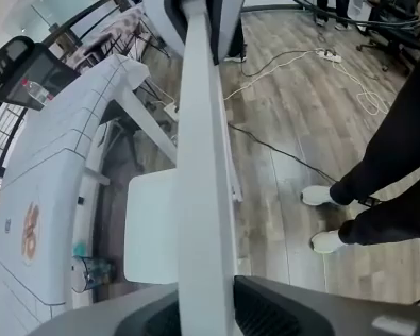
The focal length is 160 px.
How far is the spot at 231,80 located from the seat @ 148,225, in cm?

139.9

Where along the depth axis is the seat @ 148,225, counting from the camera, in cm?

51.3

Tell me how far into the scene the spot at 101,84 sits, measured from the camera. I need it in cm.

40.0

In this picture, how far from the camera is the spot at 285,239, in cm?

74.4

